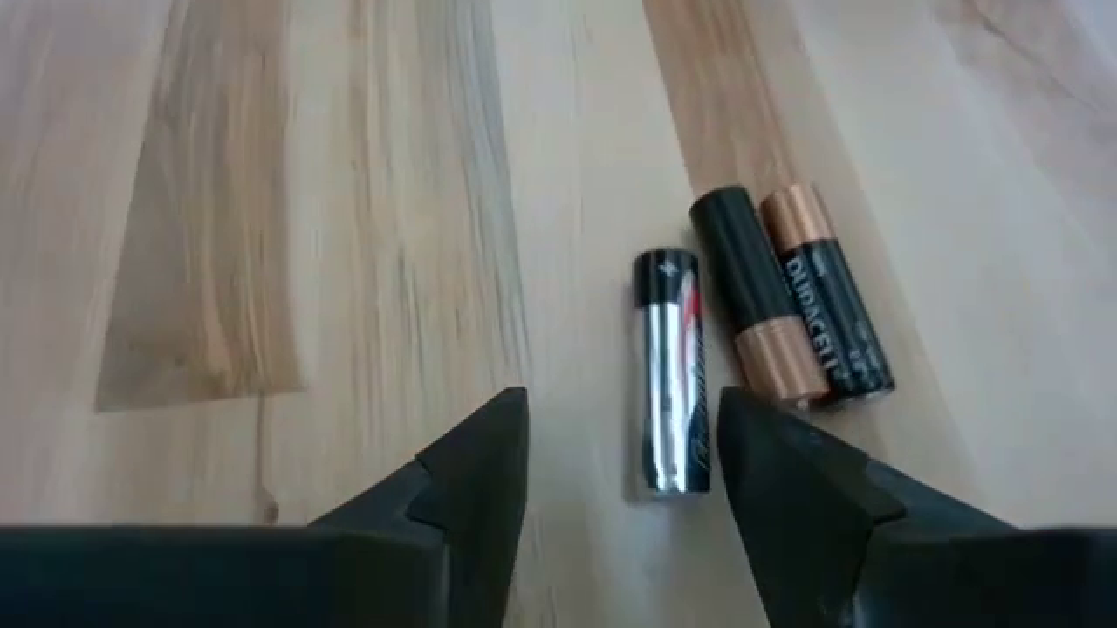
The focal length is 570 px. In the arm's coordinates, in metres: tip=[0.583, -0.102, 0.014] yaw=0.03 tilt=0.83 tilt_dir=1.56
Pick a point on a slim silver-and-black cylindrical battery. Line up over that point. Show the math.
Slim silver-and-black cylindrical battery: pixel (672, 370)
Spot straight below the gripper: (618, 420)
Offset right in the image ≈ 0.009 m
Offset up in the image ≈ 0.007 m
Image right, in the arm's axes = (cos(yaw), sin(yaw)) = (cos(0.03), sin(0.03)) = (1.000, 0.030)
Image up, in the arm's axes = (-sin(yaw), cos(yaw)) = (-0.030, 1.000)
Move = offset right · image right + offset up · image up = 0.009 · (1.000, 0.030) + 0.007 · (-0.030, 1.000) = (0.009, 0.007) m
Target = tip + move = (0.583, -0.102) + (0.009, 0.007) = (0.592, -0.095) m
Distance to move = √(0.009² + 0.007²) = 0.011 m
Lined up already (within 0.02 m)? 0.011 < 0.02, so yes
